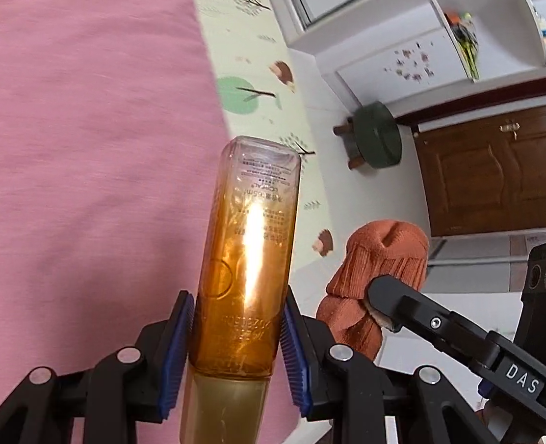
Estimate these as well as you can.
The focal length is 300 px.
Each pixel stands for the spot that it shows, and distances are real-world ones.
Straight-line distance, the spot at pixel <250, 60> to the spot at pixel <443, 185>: 191.5 centimeters.
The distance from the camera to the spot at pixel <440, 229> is 232.9 centimeters.
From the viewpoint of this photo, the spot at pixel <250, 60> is 106.1 centimeters away.
